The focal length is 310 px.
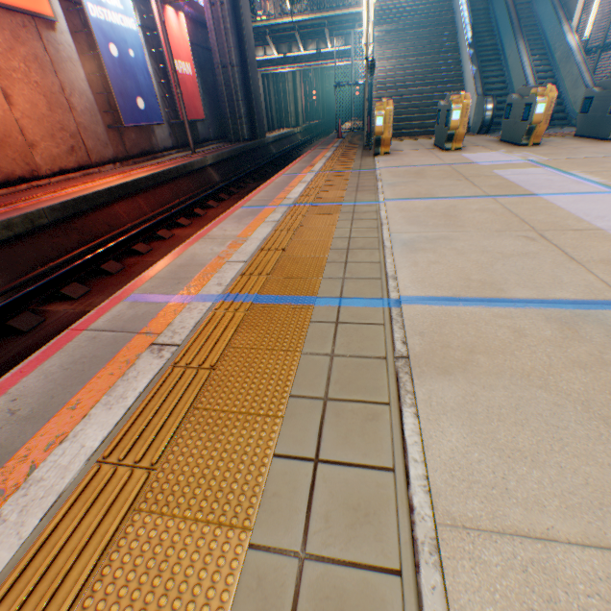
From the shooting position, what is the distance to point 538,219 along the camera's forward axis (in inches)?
141

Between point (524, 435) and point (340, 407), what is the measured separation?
810mm

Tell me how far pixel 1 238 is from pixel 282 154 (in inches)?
689

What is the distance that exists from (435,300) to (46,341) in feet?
17.2

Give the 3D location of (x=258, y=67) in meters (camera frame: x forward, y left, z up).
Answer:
(22.76, 3.45, 17.59)

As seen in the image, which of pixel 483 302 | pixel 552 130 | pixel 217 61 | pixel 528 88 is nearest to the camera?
pixel 483 302

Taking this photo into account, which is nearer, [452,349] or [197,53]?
[452,349]

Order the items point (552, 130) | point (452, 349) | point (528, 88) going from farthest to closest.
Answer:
point (552, 130), point (528, 88), point (452, 349)

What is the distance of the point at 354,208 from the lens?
4.65 m

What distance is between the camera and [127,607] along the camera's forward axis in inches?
38.4

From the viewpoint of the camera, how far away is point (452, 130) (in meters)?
8.39

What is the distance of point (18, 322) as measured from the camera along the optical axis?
4.73m

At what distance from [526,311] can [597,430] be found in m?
0.95

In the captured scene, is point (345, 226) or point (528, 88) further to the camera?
point (528, 88)

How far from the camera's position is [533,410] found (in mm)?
1443

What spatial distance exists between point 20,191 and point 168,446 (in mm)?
10783

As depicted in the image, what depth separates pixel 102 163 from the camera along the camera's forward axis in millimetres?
11252

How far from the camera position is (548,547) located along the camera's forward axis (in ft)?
3.31

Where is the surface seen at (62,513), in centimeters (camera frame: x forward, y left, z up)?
(122, 96, -82)

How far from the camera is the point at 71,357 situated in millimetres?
2109

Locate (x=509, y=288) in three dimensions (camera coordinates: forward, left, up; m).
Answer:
(2.36, -1.57, 0.13)

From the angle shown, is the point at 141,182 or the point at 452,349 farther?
the point at 141,182

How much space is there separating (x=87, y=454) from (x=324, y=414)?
3.73 feet
